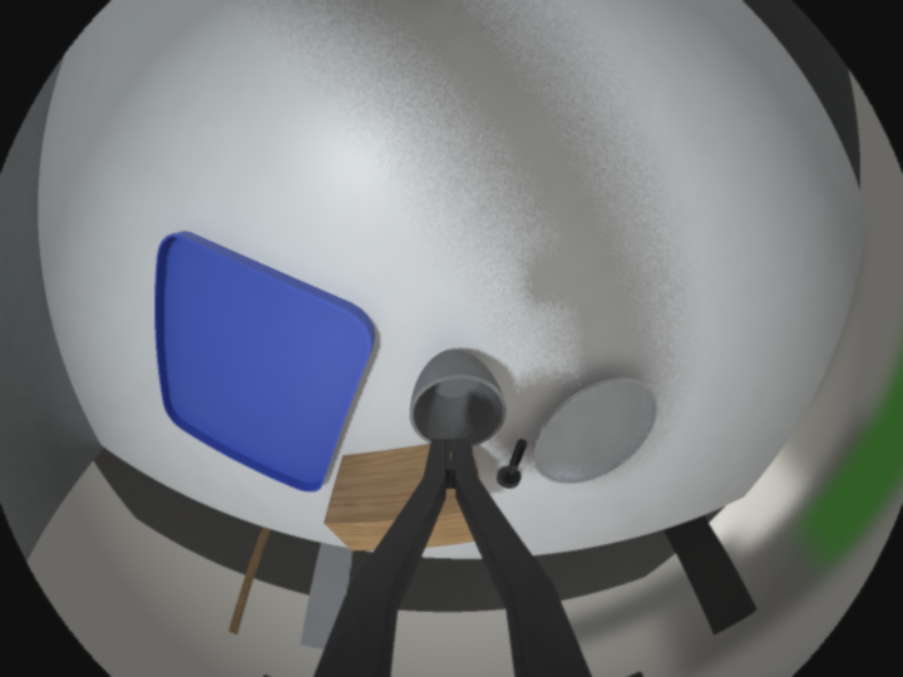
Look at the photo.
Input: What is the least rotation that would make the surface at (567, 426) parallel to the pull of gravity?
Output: 90 degrees
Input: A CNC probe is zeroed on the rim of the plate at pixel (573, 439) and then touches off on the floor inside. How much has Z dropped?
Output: 0.6 in
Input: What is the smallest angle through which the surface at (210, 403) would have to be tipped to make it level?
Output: 0 degrees
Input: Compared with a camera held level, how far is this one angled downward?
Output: 65 degrees
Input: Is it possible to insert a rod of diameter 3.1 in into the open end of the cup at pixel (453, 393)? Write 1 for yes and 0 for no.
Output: 0
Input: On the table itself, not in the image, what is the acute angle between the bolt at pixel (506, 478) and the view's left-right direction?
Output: 83 degrees
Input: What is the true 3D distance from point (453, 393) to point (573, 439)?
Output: 5.3 in
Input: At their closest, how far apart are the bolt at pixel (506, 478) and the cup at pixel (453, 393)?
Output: 2.4 in
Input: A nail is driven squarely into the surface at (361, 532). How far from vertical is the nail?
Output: 0 degrees
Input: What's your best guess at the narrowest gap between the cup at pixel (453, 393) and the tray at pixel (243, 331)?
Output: 1.4 in
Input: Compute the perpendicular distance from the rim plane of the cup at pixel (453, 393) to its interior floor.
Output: 1.8 in
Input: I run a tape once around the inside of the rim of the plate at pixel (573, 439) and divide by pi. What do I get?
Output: 5.0 in
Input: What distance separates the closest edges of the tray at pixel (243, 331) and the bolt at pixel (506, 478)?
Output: 5.6 in
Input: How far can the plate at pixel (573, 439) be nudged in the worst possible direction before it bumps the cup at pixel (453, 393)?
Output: 2.4 in
